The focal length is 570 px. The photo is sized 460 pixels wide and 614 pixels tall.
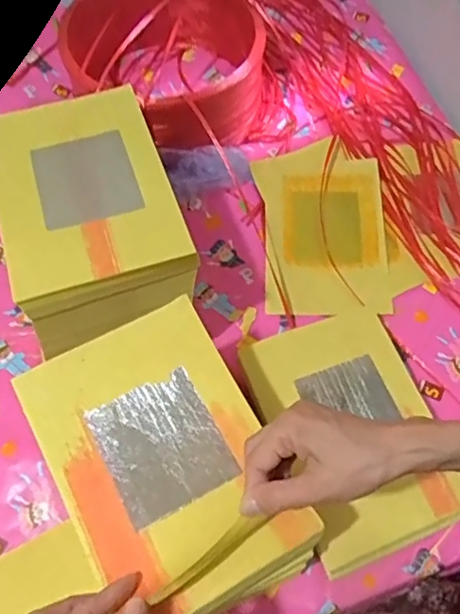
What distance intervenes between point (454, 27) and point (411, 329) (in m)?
0.468

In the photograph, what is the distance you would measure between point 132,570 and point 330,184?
565 mm

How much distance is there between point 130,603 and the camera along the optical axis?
36.8cm

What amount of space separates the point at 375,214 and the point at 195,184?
0.245 meters

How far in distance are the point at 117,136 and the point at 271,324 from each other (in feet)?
0.902

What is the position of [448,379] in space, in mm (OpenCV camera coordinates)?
(255, 85, 650)

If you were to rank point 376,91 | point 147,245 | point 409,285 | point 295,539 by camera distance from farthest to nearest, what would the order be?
point 376,91 > point 409,285 > point 147,245 > point 295,539

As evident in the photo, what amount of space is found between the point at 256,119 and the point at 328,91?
12.6 centimetres

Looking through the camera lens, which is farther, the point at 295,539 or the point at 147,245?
the point at 147,245

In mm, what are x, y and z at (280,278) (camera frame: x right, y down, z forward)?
(64, -36, 710)

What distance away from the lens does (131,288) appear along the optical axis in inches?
20.84

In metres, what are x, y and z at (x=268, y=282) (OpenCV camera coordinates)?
(0.049, -0.031, 0.710)

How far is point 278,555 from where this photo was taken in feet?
1.374

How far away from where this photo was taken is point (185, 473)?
455 mm

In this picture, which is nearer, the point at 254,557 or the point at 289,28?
the point at 254,557

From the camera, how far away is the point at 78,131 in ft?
1.908

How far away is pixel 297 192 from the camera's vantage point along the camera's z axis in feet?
2.520

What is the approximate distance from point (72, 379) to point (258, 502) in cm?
19.2

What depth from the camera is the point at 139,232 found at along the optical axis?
1.728 feet

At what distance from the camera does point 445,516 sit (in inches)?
20.63

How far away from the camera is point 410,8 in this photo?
893 millimetres

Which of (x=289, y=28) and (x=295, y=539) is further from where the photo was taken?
(x=289, y=28)

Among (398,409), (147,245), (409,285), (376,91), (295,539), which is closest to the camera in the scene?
(295,539)
